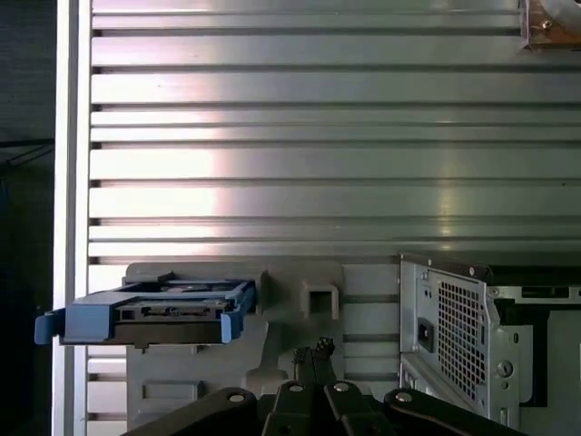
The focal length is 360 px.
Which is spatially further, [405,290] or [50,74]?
[50,74]

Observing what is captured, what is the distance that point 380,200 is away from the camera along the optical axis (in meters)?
0.37

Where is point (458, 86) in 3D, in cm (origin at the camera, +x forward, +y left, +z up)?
(36.9, -17.6, 14.1)

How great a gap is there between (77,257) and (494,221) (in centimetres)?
43.0

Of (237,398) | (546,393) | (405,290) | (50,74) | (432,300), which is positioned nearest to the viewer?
(237,398)

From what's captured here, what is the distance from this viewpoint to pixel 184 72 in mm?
371

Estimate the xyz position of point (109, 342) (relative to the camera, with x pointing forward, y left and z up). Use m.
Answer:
(0.212, 0.107, -0.071)

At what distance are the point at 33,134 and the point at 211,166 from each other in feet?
3.88

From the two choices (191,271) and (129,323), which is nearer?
(129,323)

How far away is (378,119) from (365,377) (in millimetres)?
263

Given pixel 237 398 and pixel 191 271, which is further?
pixel 191 271

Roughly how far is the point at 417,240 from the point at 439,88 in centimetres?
15.8

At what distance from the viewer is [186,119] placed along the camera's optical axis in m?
0.37

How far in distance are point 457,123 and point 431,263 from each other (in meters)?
0.17

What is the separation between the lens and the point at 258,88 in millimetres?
369

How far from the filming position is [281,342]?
14.04 inches

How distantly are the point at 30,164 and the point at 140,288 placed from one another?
1190 mm

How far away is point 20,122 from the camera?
3.985ft

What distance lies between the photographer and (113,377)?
364 mm

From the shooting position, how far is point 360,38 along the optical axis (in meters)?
0.37

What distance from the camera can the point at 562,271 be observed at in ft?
0.65

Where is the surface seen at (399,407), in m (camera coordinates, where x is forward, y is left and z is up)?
(0.105, -0.032, -0.054)

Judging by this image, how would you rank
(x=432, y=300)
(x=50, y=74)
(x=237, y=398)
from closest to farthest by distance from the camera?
(x=237, y=398) < (x=432, y=300) < (x=50, y=74)
